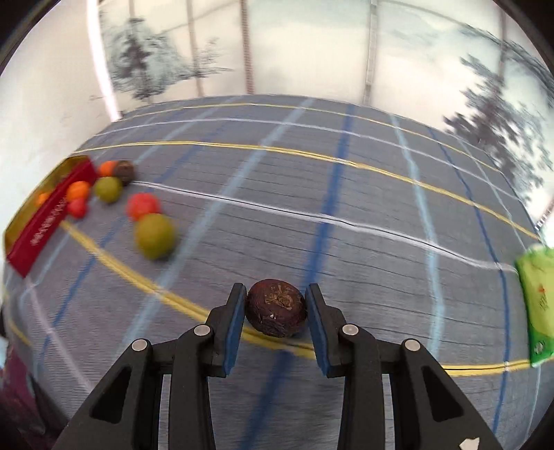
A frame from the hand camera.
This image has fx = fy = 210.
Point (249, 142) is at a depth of 11.3 in.
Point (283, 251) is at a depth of 6.4 in.
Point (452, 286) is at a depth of 5.1 in.
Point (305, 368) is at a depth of 4.2 in.
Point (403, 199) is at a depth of 7.9 in.
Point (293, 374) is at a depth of 4.2 in.
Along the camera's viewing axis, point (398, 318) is 4.8 in out.
